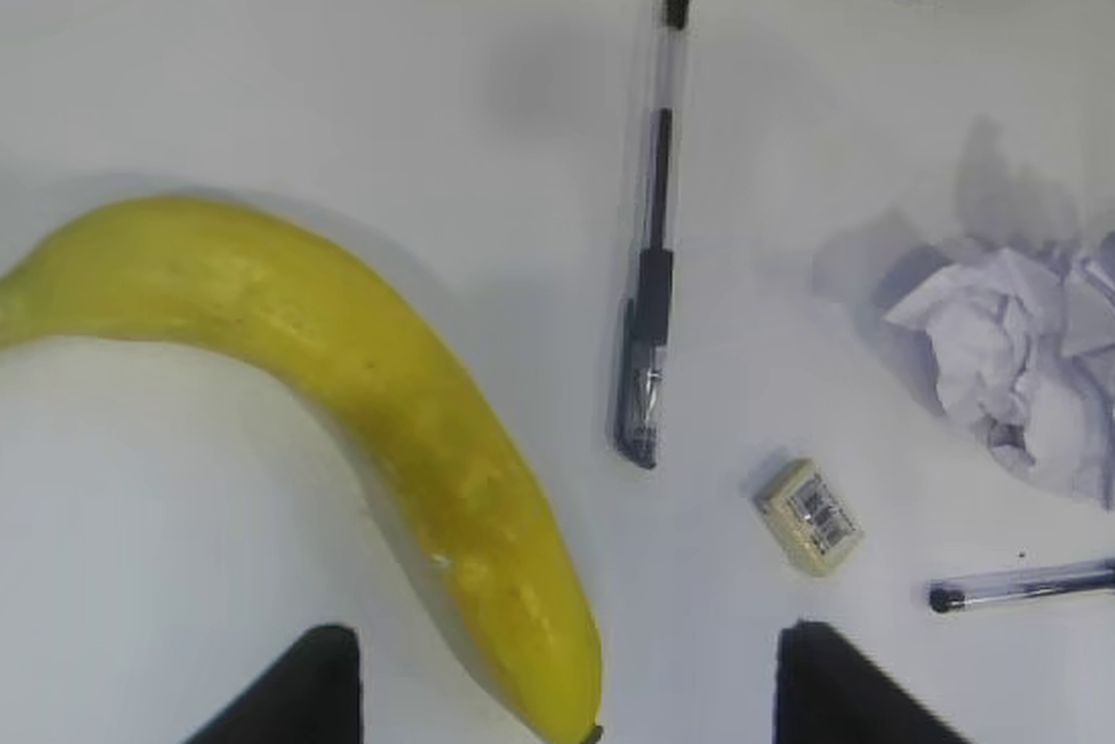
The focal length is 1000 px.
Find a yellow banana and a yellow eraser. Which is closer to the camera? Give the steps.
Yellow banana: at (230, 281), depth: about 23.2 cm
Yellow eraser: at (817, 527), depth: about 31.7 cm
Comparison: 23.2 < 31.7
Closer: yellow banana
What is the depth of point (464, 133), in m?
0.293
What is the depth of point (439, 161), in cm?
29.0
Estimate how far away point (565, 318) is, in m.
0.301
